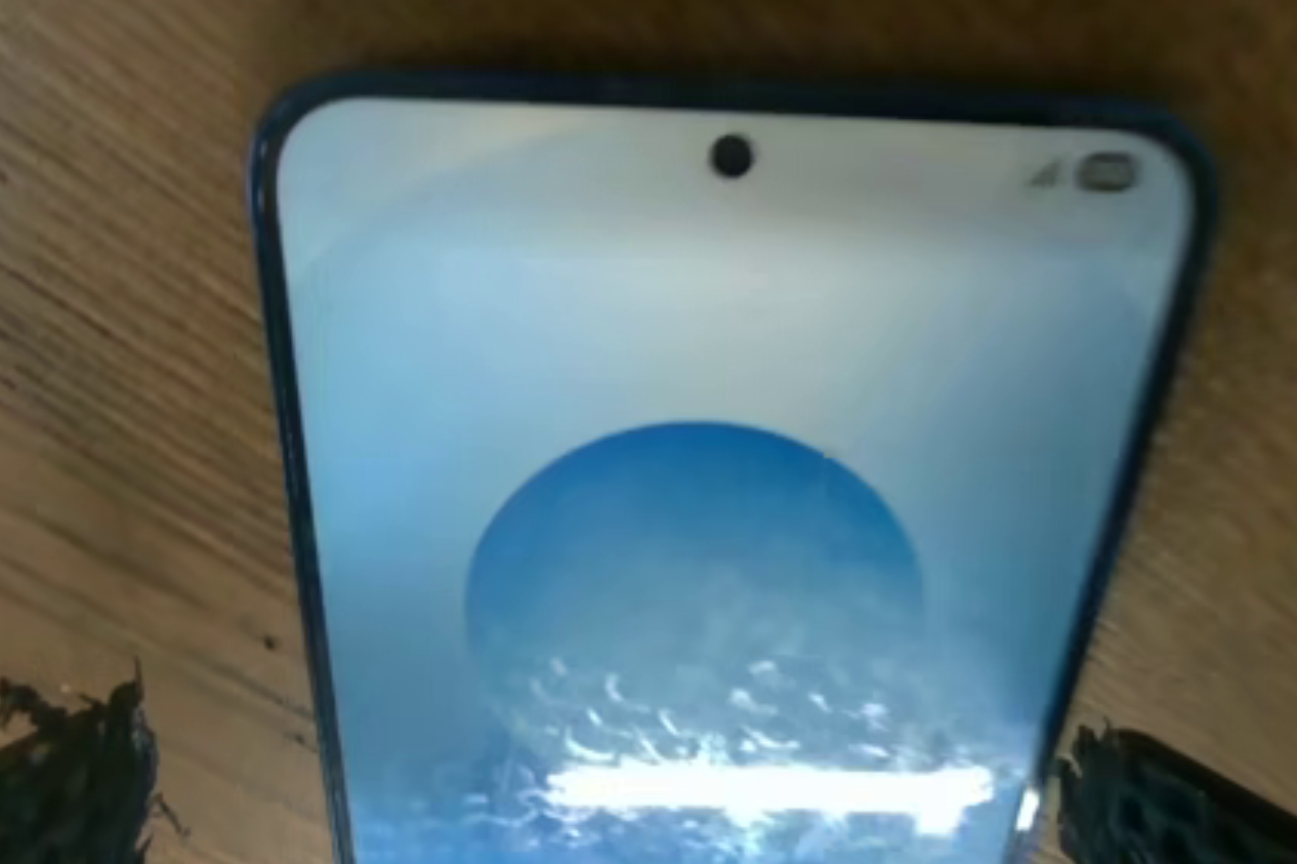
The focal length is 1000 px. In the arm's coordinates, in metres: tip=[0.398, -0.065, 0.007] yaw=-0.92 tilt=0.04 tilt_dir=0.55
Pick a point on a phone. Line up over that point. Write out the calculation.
Phone: at (726, 339)
Spot straight below the gripper: (620, 680)
Error right in the picture ≈ 0.010 m
Error up in the picture ≈ 0.039 m
Picture right, in the arm's axes = (cos(yaw), sin(yaw)) = (cos(-0.92), sin(-0.92)) = (0.606, -0.796)
Picture up, in the arm's axes = (-sin(yaw), cos(yaw)) = (0.796, 0.606)
Move = error right × picture right + error up × picture up = 0.010 × (0.606, -0.796) + 0.039 × (0.796, 0.606) = (0.037, 0.016) m
New position = tip + move = (0.398, -0.065) + (0.037, 0.016) = (0.435, -0.049) m
Length of the move = √(0.037² + 0.016²) = 0.040 m
Already lined up (within 0.02 m)? 0.040 ≥ 0.02, so no
